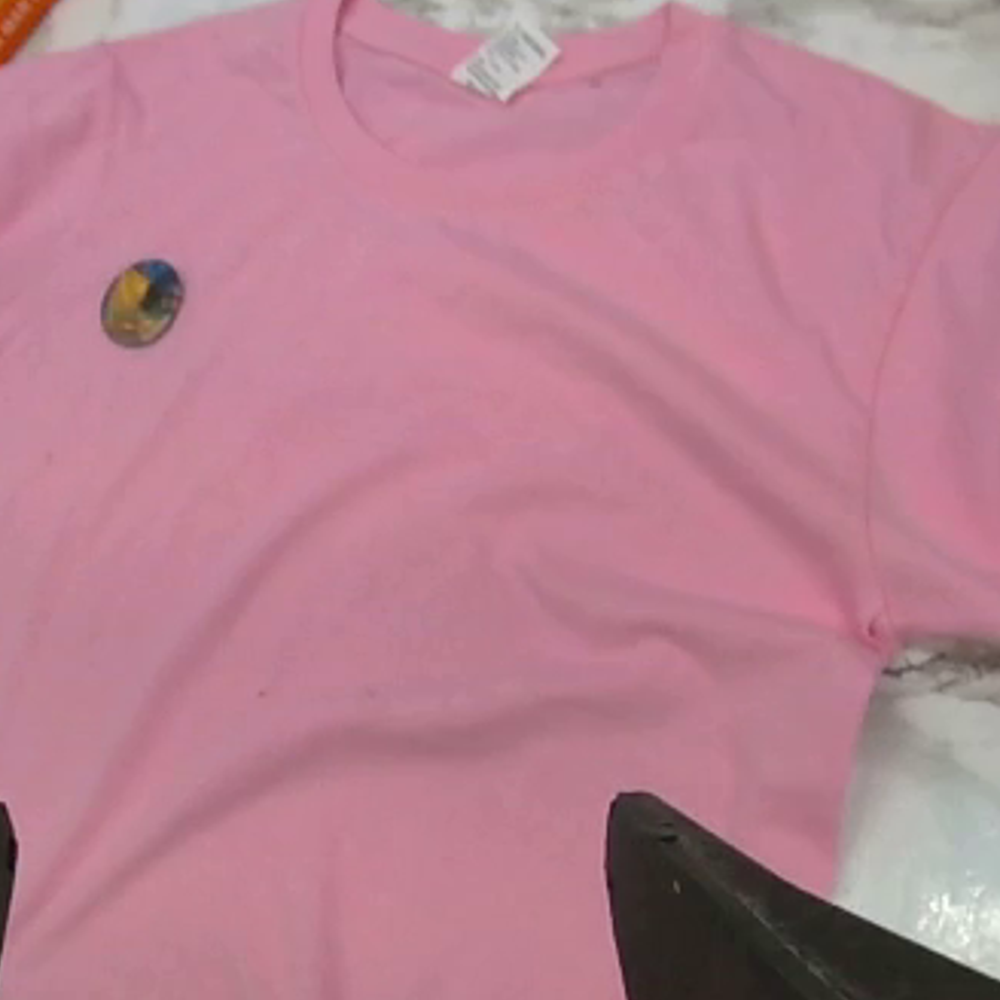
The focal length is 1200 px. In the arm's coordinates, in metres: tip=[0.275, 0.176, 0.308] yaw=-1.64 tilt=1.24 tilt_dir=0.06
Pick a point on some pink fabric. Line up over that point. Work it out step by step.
Pink fabric: at (571, 425)
Going straight down, the gripper lands at: (639, 997)
Gap right in the image ≈ -0.006 m
Gap up in the image ≈ 0.217 m
Image right, in the arm's axes = (cos(yaw), sin(yaw)) = (cos(-1.64), sin(-1.64)) = (-0.069, -0.998)
Image up, in the arm's axes = (-sin(yaw), cos(yaw)) = (0.998, -0.069)
Move = gap right × image right + gap up × image up = -0.006 × (-0.069, -0.998) + 0.217 × (0.998, -0.069) = (0.217, -0.009) m
Goal = tip + move = (0.275, 0.176) + (0.217, -0.009) = (0.492, 0.167) m
Length of the move = √(0.217² + (-0.009)²) = 0.217 m
Lined up already (within 0.02 m)? 0.217 ≥ 0.02, so no
